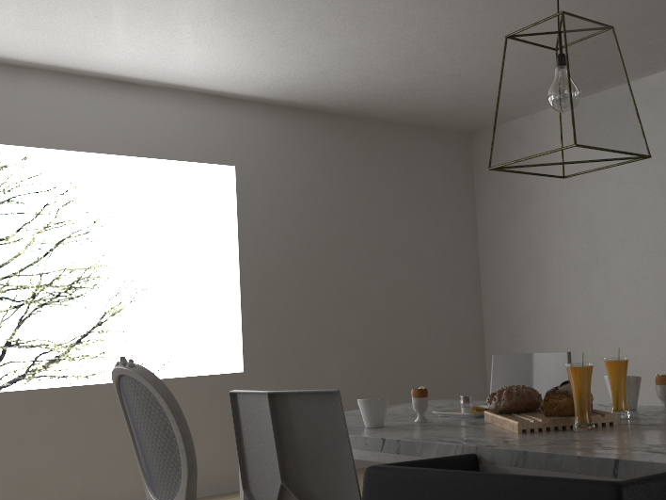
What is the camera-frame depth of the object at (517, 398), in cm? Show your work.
Opposite edges: (486, 401), (542, 396)
Physical size across the line of sight ≈ 15.6 cm
Size in pixels = sqrt((542 - 486)^2 + (401 - 396)^2) = 56 px
Focal length ≈ 830 px
Depth = focal length * physical size / size in pixels = 830 * 15.6 / 56 = 231.2 cm
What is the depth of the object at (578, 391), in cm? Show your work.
Opposite edges: (583, 361), (591, 428)
Physical size across the line of sight ≈ 16.6 cm
Size in pixels = sqrt((591 - 583)^2 + (428 - 361)^2) = 67 px
Depth = focal length * physical size / size in pixels = 830 * 16.6 / 67 = 205.6 cm
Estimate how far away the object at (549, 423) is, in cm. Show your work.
Opposite edges: (485, 421), (615, 421)
Physical size across the line of sight ≈ 35.1 cm
Size in pixels = 615 - 485 = 130 px
Depth = focal length * physical size / size in pixels = 830 * 35.1 / 130 = 224.1 cm
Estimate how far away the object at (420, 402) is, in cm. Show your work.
Opposite edges: (419, 386), (421, 422)
Physical size across the line of sight ≈ 10.7 cm
Size in pixels = sqrt((421 - 419)^2 + (422 - 386)^2) = 36 px
Depth = focal length * physical size / size in pixels = 830 * 10.7 / 36 = 246.7 cm
